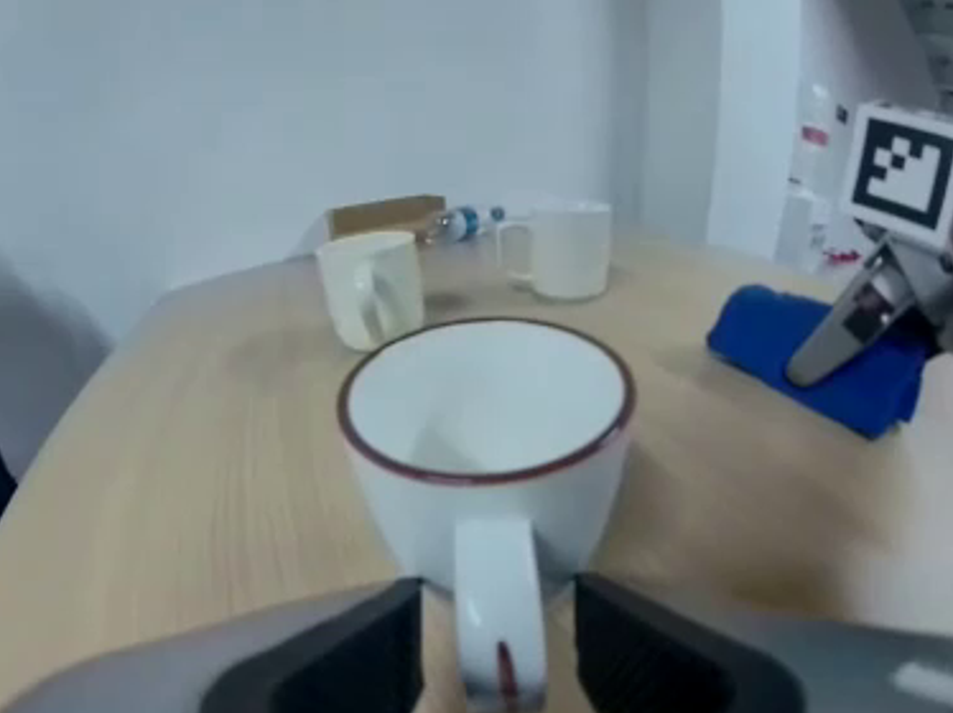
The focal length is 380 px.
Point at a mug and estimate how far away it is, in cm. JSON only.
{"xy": [373, 273], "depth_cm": 27.8}
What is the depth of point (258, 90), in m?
0.56
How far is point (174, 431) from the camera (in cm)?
25.2
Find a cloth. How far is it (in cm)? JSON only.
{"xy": [763, 322], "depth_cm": 24.0}
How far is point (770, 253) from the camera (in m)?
1.12
